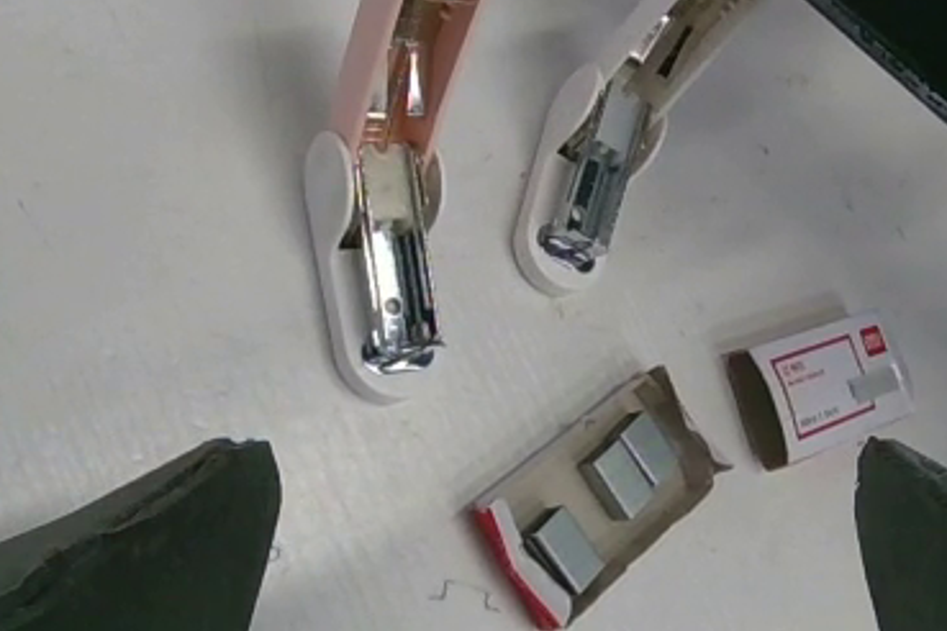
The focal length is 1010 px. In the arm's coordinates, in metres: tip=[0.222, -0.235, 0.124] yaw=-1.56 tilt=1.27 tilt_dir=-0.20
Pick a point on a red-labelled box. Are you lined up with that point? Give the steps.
Red-labelled box: pixel (827, 386)
Where the gripper would land if lowered vertically: (299, 536)
Error right in the image ~ 0.163 m
Error up in the image ~ 0.060 m
Image right, in the arm's axes = (cos(yaw), sin(yaw)) = (cos(-1.56), sin(-1.56)) = (0.011, -1.000)
Image up, in the arm's axes = (-sin(yaw), cos(yaw)) = (1.000, 0.011)
Move = error right * image right + error up * image up = 0.163 * (0.011, -1.000) + 0.060 * (1.000, 0.011) = (0.062, -0.162) m
Goal = tip + move = (0.222, -0.235) + (0.062, -0.162) = (0.284, -0.397) m
Length of the move = sqrt(0.062**2 + (-0.162)**2) = 0.173 m
Lined up (within 0.02 m)? 0.173 >= 0.02, so no
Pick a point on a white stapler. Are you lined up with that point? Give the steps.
White stapler: pixel (609, 150)
Where the gripper would land if lowered vertically: (299, 536)
Error right in the image ~ 0.072 m
Error up in the image ~ 0.113 m
Image right, in the arm's axes = (cos(yaw), sin(yaw)) = (cos(-1.56), sin(-1.56)) = (0.011, -1.000)
Image up, in the arm's axes = (-sin(yaw), cos(yaw)) = (1.000, 0.011)
Move = error right * image right + error up * image up = 0.072 * (0.011, -1.000) + 0.113 * (1.000, 0.011) = (0.114, -0.071) m
Goal = tip + move = (0.222, -0.235) + (0.114, -0.071) = (0.336, -0.306) m
Length of the move = sqrt(0.114**2 + (-0.071)**2) = 0.134 m
Lined up (within 0.02 m)? 0.134 >= 0.02, so no
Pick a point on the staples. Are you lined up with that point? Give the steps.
Staples: pixel (630, 460)
Where the gripper would land if lowered vertically: (299, 536)
Error right in the image ~ 0.089 m
Error up in the image ~ 0.028 m
Image right, in the arm's axes = (cos(yaw), sin(yaw)) = (cos(-1.56), sin(-1.56)) = (0.011, -1.000)
Image up, in the arm's axes = (-sin(yaw), cos(yaw)) = (1.000, 0.011)
Move = error right * image right + error up * image up = 0.089 * (0.011, -1.000) + 0.028 * (1.000, 0.011) = (0.029, -0.089) m
Goal = tip + move = (0.222, -0.235) + (0.029, -0.089) = (0.251, -0.324) m
Length of the move = sqrt(0.029**2 + (-0.089)**2) = 0.094 m
Lined up (within 0.02 m)? 0.094 >= 0.02, so no
